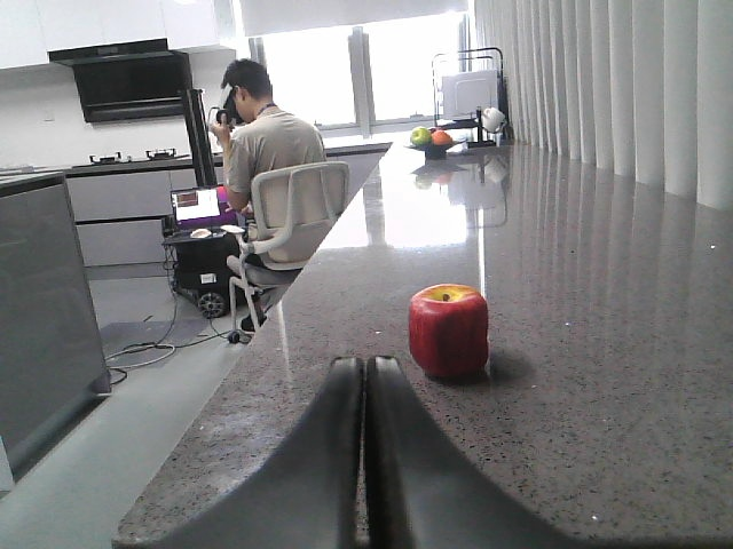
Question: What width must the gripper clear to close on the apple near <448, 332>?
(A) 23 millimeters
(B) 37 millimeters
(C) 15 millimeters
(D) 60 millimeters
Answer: D

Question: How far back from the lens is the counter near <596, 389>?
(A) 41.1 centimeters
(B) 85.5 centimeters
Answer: A

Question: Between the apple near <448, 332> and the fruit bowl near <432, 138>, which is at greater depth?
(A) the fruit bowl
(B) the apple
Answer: A

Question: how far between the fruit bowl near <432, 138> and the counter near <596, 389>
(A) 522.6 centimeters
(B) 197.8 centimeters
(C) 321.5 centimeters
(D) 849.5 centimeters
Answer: B

